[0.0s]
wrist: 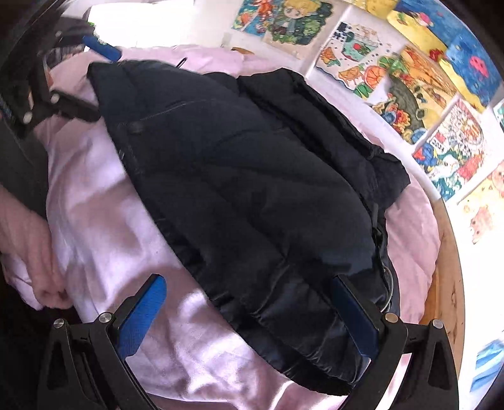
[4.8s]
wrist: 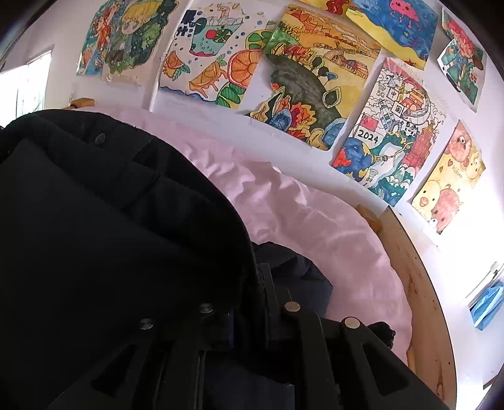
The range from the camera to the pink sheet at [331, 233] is 311 millimeters.
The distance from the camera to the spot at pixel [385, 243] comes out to 406 millimeters.
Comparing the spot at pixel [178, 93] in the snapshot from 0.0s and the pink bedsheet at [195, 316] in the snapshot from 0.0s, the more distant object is the spot at pixel [178, 93] in the snapshot from 0.0s.
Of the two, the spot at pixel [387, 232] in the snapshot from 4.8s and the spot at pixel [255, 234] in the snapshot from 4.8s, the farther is the spot at pixel [387, 232] in the snapshot from 4.8s.
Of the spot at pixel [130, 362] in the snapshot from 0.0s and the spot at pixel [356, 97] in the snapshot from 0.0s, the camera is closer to the spot at pixel [130, 362] in the snapshot from 0.0s.
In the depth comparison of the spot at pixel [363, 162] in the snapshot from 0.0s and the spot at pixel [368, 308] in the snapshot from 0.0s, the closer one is the spot at pixel [368, 308] in the snapshot from 0.0s.
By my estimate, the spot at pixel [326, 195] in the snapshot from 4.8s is 429 millimeters from the camera.
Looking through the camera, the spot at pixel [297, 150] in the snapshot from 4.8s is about 494 millimeters away.
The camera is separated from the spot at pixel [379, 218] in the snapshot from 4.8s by 473 millimeters.
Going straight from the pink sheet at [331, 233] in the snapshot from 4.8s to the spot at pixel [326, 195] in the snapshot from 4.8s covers 143 millimeters.
